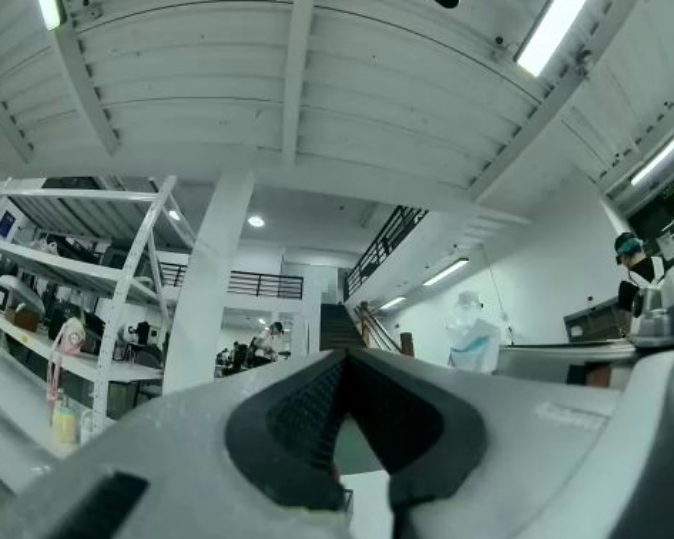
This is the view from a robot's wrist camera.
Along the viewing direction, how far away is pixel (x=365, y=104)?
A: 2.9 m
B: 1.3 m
B
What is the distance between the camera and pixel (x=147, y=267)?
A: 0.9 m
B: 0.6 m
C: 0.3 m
A
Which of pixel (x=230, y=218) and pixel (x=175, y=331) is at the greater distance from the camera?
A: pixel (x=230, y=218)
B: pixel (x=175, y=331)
A
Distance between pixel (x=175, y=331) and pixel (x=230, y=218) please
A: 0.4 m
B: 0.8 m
B
